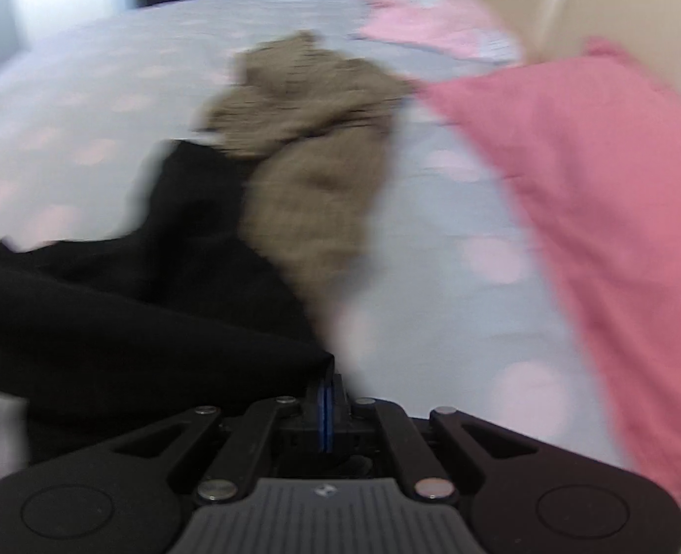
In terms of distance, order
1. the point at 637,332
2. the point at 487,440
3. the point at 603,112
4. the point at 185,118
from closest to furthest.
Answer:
1. the point at 487,440
2. the point at 637,332
3. the point at 603,112
4. the point at 185,118

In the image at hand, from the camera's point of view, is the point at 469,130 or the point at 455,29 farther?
the point at 455,29

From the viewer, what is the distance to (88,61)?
0.700 m

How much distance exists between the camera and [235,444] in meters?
0.068

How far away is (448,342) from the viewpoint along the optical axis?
0.294 meters

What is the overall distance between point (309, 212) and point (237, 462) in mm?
252

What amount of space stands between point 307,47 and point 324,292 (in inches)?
13.76

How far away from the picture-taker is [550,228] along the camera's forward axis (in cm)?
37.1

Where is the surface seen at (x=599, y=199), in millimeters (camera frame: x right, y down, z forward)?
(284, -87, 325)

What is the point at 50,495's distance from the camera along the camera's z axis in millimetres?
40

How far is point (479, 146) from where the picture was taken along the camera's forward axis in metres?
0.472

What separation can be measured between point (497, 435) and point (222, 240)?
24.1cm

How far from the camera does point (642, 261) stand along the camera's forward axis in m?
0.277

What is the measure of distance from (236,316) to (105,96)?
608 mm

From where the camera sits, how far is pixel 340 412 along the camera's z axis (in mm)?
101

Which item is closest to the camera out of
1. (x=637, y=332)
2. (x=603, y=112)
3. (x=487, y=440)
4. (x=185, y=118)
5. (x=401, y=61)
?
(x=487, y=440)

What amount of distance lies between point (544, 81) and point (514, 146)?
13.4cm

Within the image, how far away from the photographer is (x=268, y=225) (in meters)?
0.284

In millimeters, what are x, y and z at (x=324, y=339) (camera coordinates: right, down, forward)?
(-12, 49, 284)

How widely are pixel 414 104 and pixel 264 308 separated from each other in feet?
1.470

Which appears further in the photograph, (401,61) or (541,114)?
(401,61)

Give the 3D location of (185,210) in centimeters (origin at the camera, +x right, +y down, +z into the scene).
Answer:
(-12.2, -5.4, 27.1)
